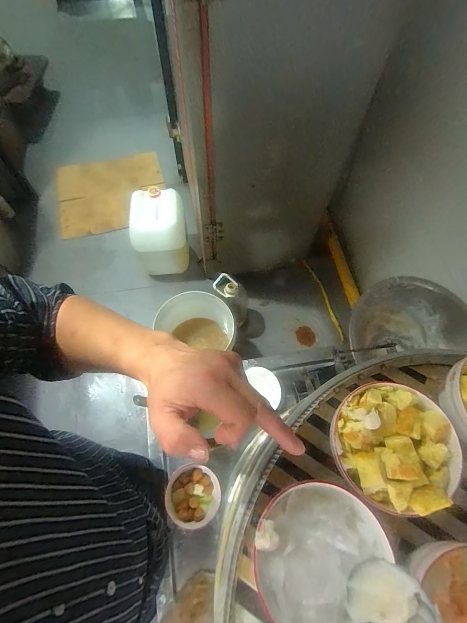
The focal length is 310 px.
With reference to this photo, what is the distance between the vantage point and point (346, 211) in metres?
1.32

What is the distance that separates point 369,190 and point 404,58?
429mm

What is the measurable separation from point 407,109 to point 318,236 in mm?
558

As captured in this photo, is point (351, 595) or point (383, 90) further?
point (383, 90)

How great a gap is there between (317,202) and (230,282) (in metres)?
0.50

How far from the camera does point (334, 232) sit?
1.41 m

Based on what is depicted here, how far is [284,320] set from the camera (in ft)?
5.26

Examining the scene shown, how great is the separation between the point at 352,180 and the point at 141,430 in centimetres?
138.7

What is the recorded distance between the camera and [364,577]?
0.20 m

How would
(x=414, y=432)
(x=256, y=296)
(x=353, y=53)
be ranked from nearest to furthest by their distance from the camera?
1. (x=414, y=432)
2. (x=353, y=53)
3. (x=256, y=296)

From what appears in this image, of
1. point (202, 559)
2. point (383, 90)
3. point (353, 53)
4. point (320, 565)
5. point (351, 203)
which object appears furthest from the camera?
point (351, 203)

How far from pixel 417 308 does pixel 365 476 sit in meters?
0.78

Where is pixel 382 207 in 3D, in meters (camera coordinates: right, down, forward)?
(0.602, -0.421, 1.246)

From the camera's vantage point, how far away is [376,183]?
1.20m

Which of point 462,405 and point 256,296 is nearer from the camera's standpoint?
point 462,405

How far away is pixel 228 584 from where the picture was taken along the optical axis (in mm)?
317

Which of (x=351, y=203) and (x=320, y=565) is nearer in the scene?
(x=320, y=565)

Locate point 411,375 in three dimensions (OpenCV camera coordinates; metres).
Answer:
(0.254, 0.091, 0.439)

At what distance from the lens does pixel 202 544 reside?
747 millimetres

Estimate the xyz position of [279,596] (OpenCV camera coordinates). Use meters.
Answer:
(0.043, 0.266, 0.288)

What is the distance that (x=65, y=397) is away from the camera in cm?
141.5

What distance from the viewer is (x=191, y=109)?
57.00 inches

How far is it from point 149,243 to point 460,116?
1229mm
